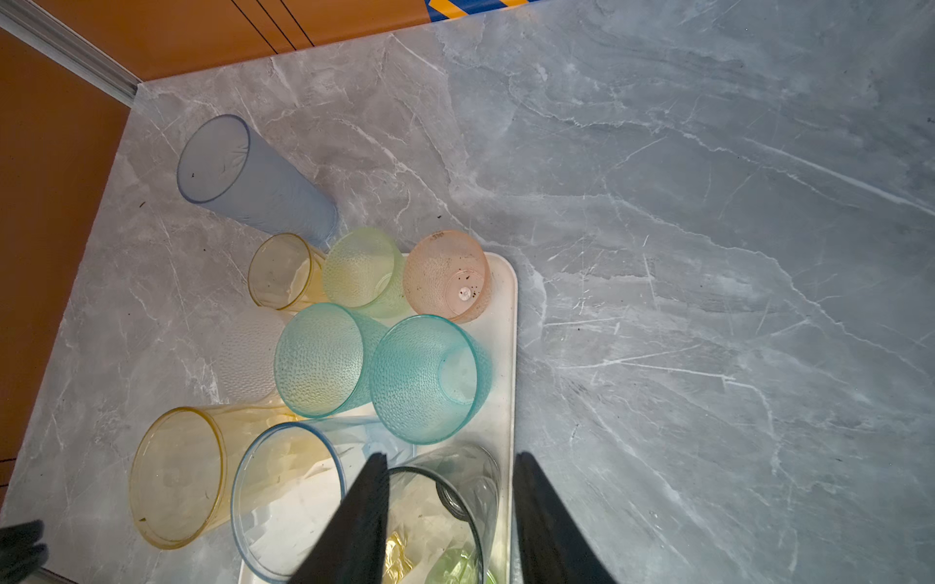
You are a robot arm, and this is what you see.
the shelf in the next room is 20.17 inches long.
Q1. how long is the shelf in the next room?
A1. the shelf in the next room is 20.17 inches long.

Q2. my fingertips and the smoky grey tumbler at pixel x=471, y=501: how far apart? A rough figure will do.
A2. 113 millimeters

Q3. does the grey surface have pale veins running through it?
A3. yes, it does

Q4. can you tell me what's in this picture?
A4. it's a view down onto a grey marble-look surface with a bunch of see-through coloured cups, most of them on a pale tray, and dark gripper fingers at the bottom edge.

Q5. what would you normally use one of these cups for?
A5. it's normally used for drinking from.

